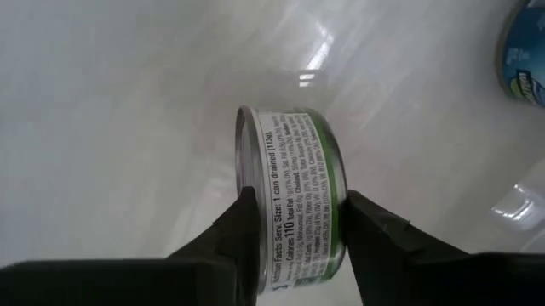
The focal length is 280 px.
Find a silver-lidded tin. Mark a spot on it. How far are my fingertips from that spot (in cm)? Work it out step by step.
Where the fingertips would meet: at (303, 201), depth ≈ 10.9 cm
Silver-lidded tin: at (288, 153), depth ≈ 9.9 cm
Ahead = object depth - fingertip depth = 9.9 - 10.9 = -1.0 cm
Right of the fingertips ≈ -0.6 cm
Down from the fingertips ≈ -1.9 cm
Distance = √(ahead² + right² + down²) = √((-1.0)² + (-0.6)² + (-1.9)²) = 2.2 cm
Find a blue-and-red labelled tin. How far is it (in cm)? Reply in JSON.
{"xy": [521, 67], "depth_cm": 15.5}
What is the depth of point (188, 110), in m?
0.160
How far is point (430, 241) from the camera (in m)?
0.065
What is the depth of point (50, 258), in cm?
18.2
